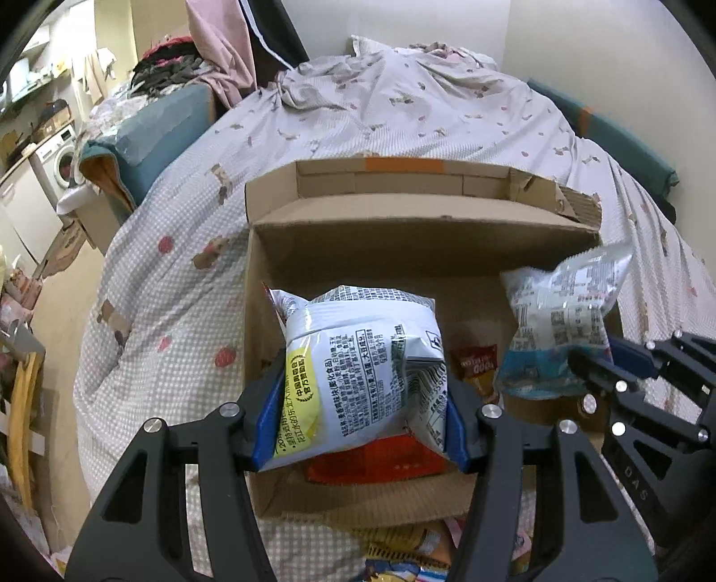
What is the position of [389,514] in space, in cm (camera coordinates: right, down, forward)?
(1.7, 13.2, 12.0)

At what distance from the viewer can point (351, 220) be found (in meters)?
0.164

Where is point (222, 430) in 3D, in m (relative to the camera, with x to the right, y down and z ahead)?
(-0.038, 0.040, 0.062)

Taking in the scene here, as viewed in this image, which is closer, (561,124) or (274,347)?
(274,347)

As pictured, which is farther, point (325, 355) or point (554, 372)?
point (554, 372)

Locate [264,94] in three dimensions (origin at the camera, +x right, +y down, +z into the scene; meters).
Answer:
(-0.315, -0.638, 0.710)

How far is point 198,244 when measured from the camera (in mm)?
304

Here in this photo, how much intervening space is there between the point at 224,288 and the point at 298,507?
0.247 metres

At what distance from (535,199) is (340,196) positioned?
0.753 feet

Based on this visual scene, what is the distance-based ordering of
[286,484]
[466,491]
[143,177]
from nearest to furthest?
[466,491] → [286,484] → [143,177]

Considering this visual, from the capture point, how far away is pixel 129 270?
0.258 m

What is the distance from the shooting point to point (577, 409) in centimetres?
18.6

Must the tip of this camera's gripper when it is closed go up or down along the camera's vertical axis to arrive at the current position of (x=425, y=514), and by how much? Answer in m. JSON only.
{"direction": "down", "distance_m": 0.096}

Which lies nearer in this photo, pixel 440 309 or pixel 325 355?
pixel 325 355

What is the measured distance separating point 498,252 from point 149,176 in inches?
17.99

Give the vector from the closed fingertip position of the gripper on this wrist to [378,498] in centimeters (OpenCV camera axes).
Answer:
(1.2, 10.3, 1.0)

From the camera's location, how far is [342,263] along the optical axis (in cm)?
22.0

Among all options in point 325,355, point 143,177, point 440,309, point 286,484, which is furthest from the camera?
point 143,177

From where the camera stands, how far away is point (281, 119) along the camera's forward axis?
0.657 metres

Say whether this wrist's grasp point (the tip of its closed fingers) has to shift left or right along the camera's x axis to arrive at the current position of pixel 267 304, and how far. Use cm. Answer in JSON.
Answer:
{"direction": "left", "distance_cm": 6.2}

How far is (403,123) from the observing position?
0.644 meters

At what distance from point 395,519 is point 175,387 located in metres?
0.235

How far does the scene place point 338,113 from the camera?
2.000 ft

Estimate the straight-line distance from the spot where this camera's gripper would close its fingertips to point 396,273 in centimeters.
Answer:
12.9

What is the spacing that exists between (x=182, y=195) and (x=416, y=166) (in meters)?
0.325

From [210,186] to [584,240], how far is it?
469mm

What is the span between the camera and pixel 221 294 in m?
0.290
